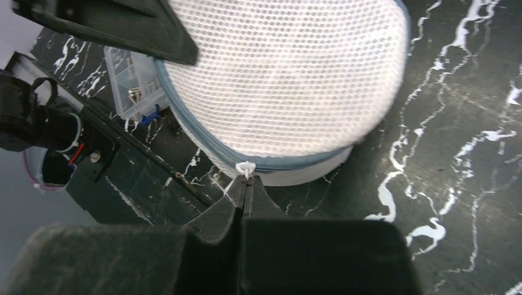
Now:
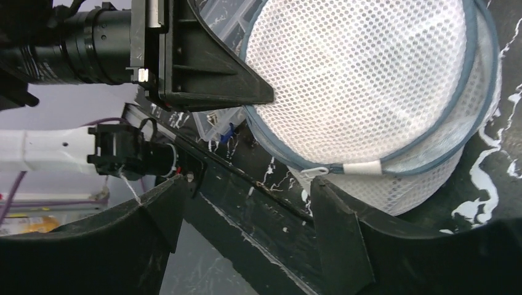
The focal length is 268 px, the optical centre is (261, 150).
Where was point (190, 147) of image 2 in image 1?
[101, 123]
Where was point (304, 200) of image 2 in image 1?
[226, 197]
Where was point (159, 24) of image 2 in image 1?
out of view
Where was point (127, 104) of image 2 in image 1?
[17, 54]
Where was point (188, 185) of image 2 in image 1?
[91, 166]
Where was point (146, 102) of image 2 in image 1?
[48, 57]
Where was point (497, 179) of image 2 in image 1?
[396, 198]
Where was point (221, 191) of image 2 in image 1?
[133, 178]
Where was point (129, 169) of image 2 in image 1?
[11, 133]
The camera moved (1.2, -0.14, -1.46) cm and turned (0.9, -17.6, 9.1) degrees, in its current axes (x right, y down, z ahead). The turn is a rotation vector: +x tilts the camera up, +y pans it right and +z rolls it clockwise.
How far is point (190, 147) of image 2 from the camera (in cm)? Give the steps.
In image 1: (101, 123)
Lens distortion: small
With the camera's turn undone = (101, 123) rotated by (-0.9, 17.6, -9.1) degrees = (196, 147)
Parallax in x = 196 - 190 = 6 px, too small to triangulate
Depth by eye ~ 50.1 cm
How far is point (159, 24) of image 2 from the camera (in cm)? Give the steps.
In image 1: out of view, so can't triangulate
Depth by eye ~ 19.1 cm
